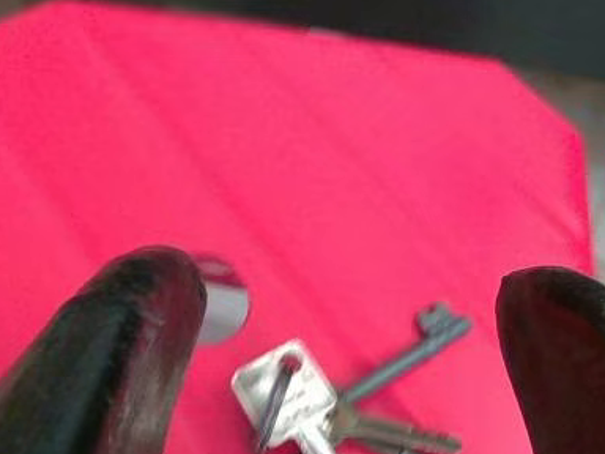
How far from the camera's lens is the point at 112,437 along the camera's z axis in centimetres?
6.2

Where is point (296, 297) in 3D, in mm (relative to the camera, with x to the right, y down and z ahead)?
(-2, 23, 208)

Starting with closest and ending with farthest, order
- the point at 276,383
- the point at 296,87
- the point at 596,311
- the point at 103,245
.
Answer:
1. the point at 596,311
2. the point at 276,383
3. the point at 103,245
4. the point at 296,87

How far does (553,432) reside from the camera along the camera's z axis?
83 millimetres

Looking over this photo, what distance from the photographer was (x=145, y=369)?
0.071m

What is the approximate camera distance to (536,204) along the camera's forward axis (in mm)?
229

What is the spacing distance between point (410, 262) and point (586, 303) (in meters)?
0.138

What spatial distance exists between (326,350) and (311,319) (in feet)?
0.039

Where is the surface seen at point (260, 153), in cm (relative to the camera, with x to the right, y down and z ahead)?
(-1.6, -2.7, 23.8)

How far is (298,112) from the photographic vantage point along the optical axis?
0.814 ft

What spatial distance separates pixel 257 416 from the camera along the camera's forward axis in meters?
0.174

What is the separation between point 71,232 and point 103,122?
0.160 ft

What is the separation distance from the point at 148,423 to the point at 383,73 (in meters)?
0.208

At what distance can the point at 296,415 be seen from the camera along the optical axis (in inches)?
6.90

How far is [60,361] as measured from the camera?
63 mm

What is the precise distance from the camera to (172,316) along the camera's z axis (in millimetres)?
82

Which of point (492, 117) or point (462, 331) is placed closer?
point (462, 331)

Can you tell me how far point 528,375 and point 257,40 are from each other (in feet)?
0.680

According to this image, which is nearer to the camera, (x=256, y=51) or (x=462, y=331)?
(x=462, y=331)

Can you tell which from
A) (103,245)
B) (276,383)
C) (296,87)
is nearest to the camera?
(276,383)

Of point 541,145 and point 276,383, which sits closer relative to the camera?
point 276,383

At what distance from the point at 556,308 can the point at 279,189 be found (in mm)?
155

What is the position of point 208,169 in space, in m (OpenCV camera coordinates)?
(-0.035, -0.021, 0.234)
